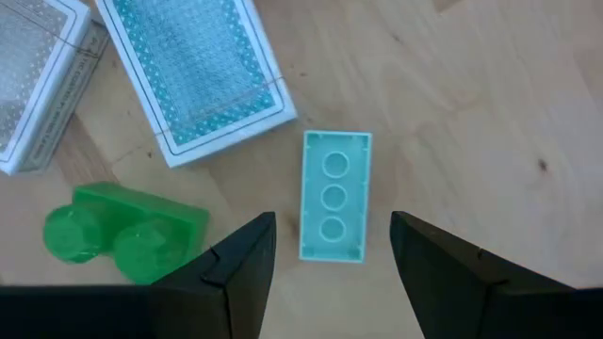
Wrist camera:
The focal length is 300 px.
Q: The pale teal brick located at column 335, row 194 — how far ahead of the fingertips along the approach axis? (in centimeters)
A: Approximately 3.0 cm
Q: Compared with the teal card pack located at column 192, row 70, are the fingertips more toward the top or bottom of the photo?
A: Bottom
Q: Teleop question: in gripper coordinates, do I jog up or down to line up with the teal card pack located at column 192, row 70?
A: Up
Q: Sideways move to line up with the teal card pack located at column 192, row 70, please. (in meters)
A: 0.061 m left
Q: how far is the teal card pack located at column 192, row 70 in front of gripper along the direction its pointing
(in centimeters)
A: Approximately 4.9 cm
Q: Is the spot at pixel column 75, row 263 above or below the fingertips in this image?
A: Below
